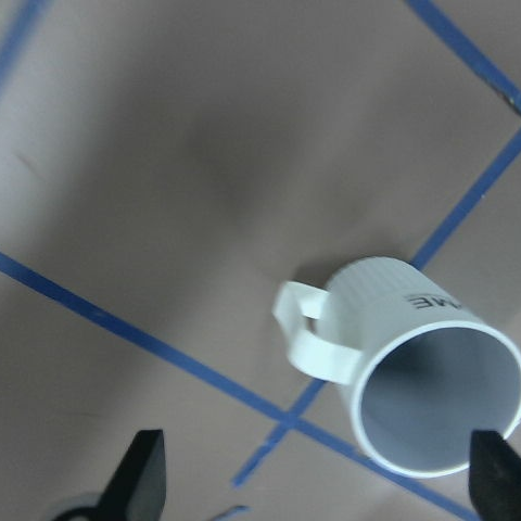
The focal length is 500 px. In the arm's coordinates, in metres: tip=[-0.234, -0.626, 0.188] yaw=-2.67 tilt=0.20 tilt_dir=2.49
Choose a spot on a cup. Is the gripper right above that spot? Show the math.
Cup: at (373, 353)
Going straight down, the gripper lands at: (267, 267)
Offset right in the picture ≈ 0.045 m
Offset up in the picture ≈ -0.014 m
Picture right, in the arm's axes = (cos(yaw), sin(yaw)) = (cos(-2.67), sin(-2.67)) = (-0.891, -0.454)
Picture up, in the arm's axes = (-sin(yaw), cos(yaw)) = (0.454, -0.891)
Move = offset right × picture right + offset up × picture up = 0.045 × (-0.891, -0.454) + (-0.014) × (0.454, -0.891) = (-0.046, -0.008) m
New position = tip + move = (-0.234, -0.626) + (-0.046, -0.008) = (-0.280, -0.634) m
Distance to move = √((-0.046)² + (-0.008)²) = 0.047 m
Lined up (within 0.02 m)? 0.047 ≥ 0.02, so no
